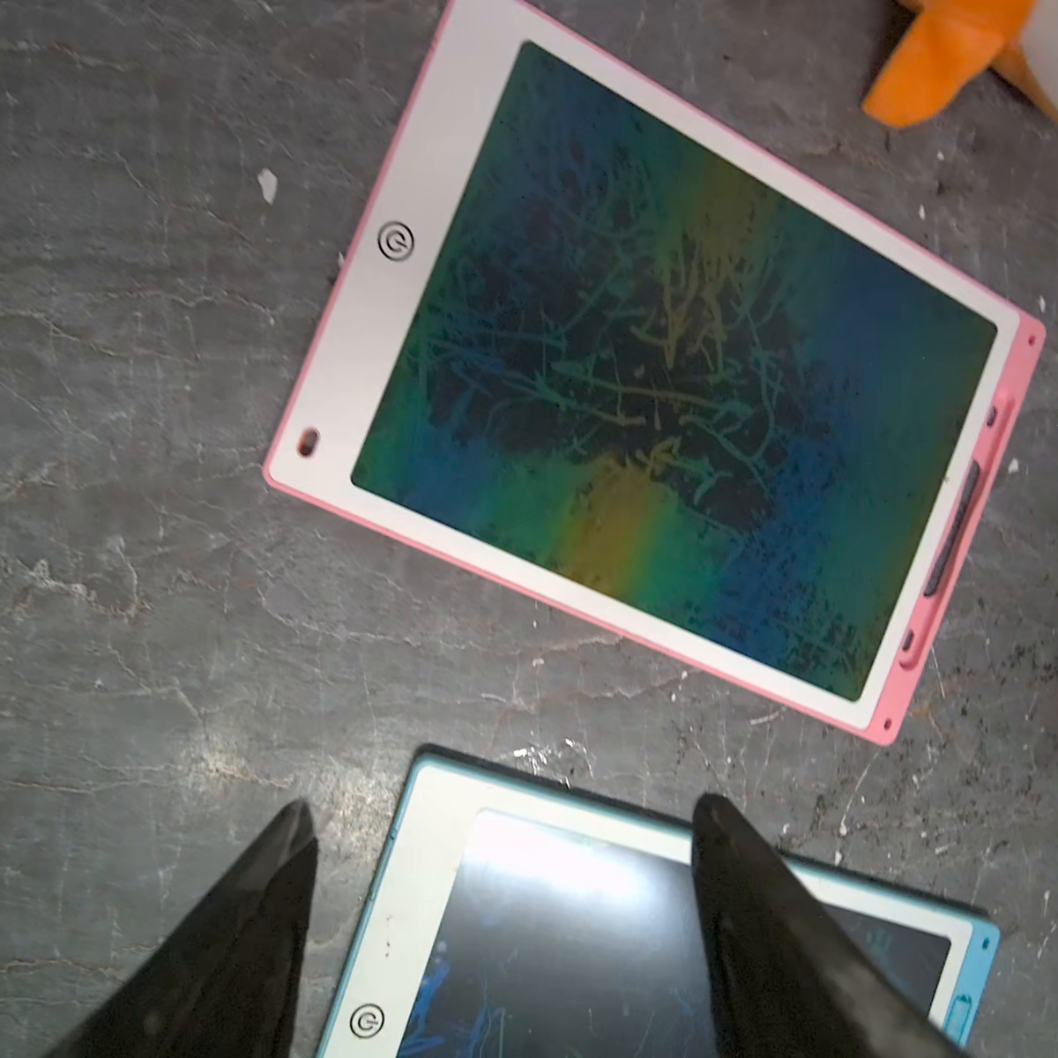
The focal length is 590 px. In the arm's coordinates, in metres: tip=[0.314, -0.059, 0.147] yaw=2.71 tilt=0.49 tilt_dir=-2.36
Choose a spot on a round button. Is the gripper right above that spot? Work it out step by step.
Round button: pixel (368, 1016)
Going straight down, the gripper lands at: (439, 649)
Error right in the image ≈ -0.028 m
Error up in the image ≈ -0.131 m
Image right, in the arm's axes = (cos(yaw), sin(yaw)) = (cos(2.71), sin(2.71)) = (-0.908, 0.418)
Image up, in the arm's axes = (-sin(yaw), cos(yaw)) = (-0.418, -0.908)
Move = error right × image right + error up × image up = -0.028 × (-0.908, 0.418) + (-0.131) × (-0.418, -0.908) = (0.080, 0.107) m
Target = tip + move = (0.314, -0.059) + (0.080, 0.107) = (0.394, 0.048) m
Length of the move = √(0.080² + 0.107²) = 0.134 m
Lined up (within 0.02 m)? 0.134 ≥ 0.02, so no
